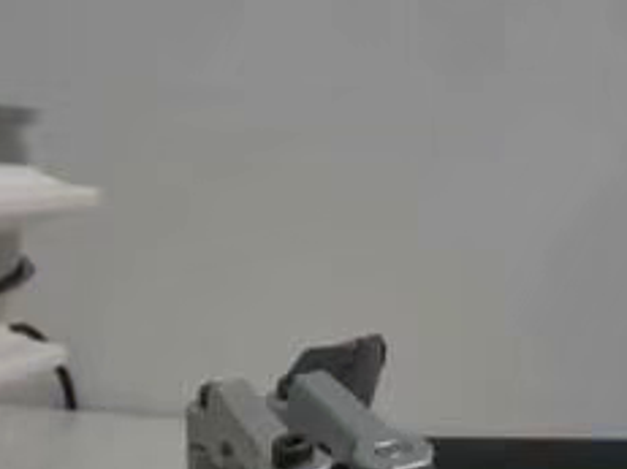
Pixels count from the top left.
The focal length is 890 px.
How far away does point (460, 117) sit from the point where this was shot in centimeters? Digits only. 63.6
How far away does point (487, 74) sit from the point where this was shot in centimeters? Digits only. 62.6
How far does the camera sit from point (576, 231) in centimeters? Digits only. 62.1
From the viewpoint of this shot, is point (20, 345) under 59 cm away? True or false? True.
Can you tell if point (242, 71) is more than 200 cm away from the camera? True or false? False.
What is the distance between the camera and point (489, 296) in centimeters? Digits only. 64.4
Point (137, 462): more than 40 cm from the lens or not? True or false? True.
